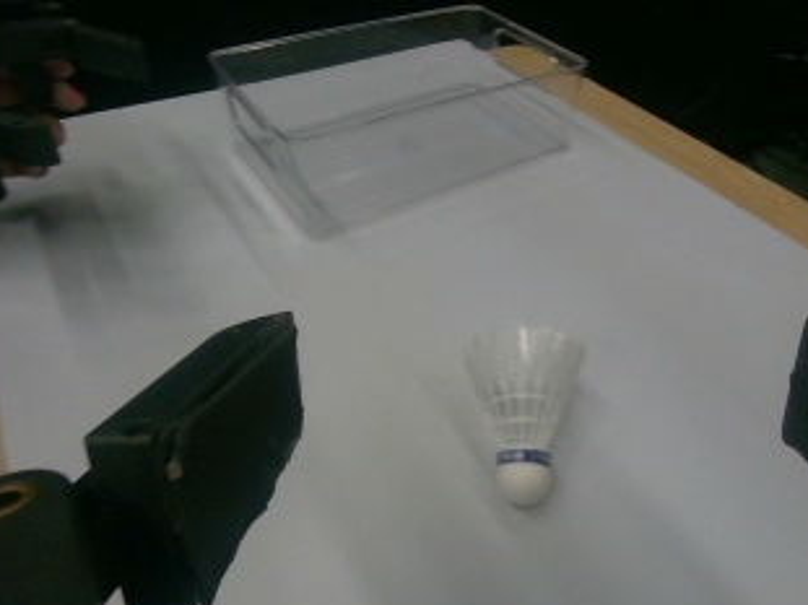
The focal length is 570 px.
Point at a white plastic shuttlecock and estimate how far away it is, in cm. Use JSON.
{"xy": [526, 357], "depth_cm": 26.9}
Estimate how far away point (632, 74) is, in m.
1.526
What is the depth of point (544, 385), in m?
0.269
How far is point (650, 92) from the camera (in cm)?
157.5
